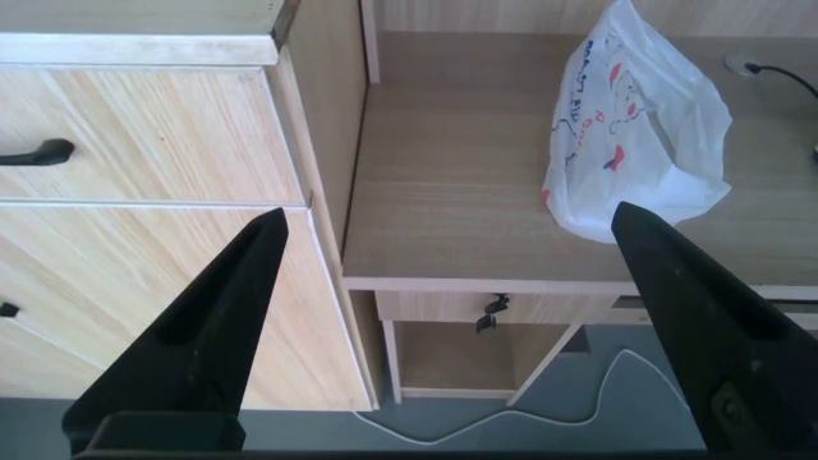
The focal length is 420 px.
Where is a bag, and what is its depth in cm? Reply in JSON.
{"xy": [639, 122], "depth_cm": 38.9}
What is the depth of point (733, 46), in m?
0.70
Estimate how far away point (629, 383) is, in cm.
110.2
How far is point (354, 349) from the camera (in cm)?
64.0
